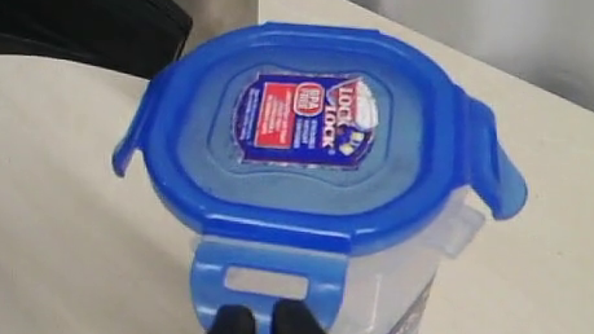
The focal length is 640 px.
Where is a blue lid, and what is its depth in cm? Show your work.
Position in the image: (320, 139)
Opposite edges: (152, 179), (473, 99)
Size in pixels = sqrt((473 - 152)^2 + (179 - 99)^2) = 331 px
Actual size: about 8.8 cm
Distance from the camera = focal length * actual size / size in pixels = 640 * 8.8 / 331 = 17.0 cm
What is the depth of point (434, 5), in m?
0.48
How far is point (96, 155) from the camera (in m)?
0.44
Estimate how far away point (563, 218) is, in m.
0.37
